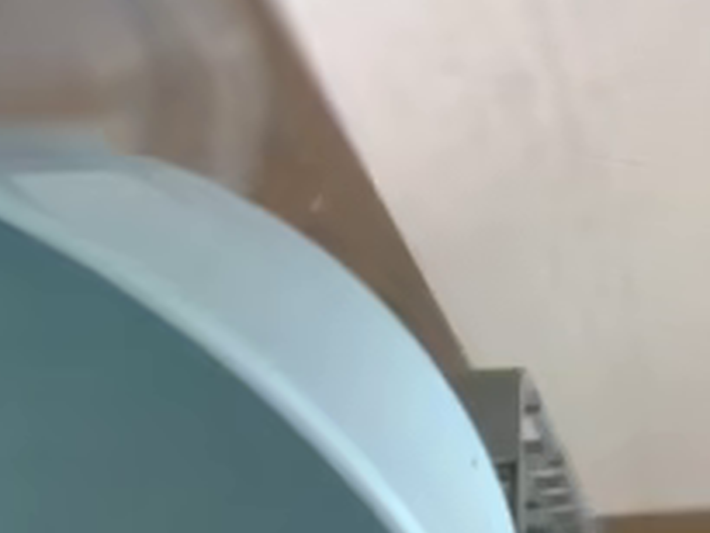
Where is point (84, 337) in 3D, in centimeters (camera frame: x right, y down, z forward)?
(-2.7, 0.8, 12.3)

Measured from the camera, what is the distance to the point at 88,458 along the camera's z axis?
0.126m

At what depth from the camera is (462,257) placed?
0.852 metres

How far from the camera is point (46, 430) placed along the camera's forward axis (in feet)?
0.416

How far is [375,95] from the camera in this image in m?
0.699

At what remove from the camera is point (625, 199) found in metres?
0.770

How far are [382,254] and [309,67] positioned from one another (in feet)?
0.504

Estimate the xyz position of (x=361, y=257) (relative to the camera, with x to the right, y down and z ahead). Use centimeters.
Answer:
(0.8, -0.5, 74.0)

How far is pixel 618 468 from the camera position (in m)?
1.185

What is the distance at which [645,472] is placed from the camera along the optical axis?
119.2cm

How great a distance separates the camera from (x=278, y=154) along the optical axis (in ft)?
2.052

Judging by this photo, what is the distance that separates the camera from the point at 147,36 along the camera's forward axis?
19.77 inches

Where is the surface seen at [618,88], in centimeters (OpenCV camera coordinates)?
(16.0, -10.8, 67.3)
